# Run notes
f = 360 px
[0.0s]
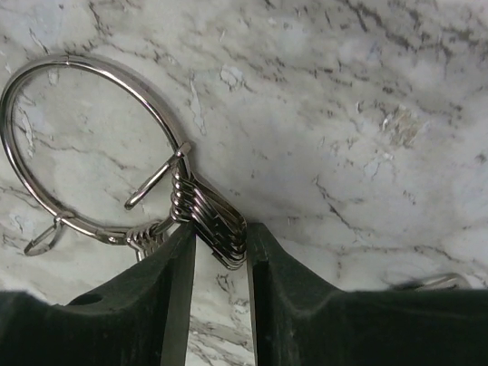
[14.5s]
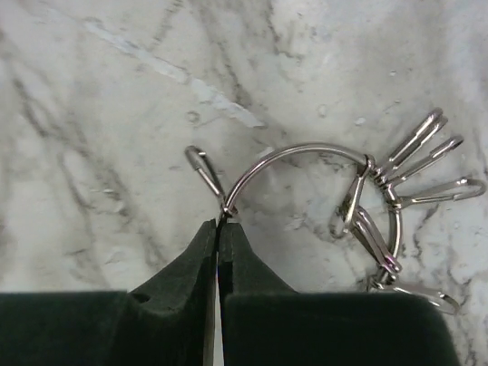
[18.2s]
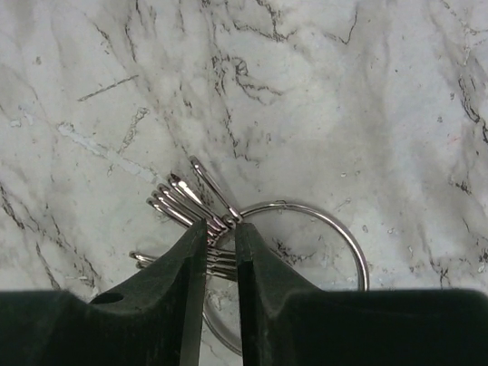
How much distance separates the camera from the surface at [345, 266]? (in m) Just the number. 0.171
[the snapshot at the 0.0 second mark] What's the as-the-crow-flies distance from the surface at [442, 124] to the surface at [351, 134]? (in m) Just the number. 0.028
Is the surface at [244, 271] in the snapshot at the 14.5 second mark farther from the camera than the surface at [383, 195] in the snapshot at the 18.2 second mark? No.
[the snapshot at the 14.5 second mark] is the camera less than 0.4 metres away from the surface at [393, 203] Yes.
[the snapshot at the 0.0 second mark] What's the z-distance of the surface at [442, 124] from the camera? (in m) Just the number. 0.113
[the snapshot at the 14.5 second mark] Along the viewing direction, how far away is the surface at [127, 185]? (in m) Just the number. 0.174
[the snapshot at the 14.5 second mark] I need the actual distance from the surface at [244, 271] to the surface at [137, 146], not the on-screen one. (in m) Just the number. 0.102
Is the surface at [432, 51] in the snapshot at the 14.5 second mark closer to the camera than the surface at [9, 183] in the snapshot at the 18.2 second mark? Yes.
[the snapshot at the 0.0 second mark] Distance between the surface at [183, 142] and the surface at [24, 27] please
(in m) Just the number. 0.067
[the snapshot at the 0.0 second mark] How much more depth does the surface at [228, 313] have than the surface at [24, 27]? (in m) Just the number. 0.065
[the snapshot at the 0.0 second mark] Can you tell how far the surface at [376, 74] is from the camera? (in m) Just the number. 0.109
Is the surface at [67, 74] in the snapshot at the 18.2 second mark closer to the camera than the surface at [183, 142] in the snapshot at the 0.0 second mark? No.
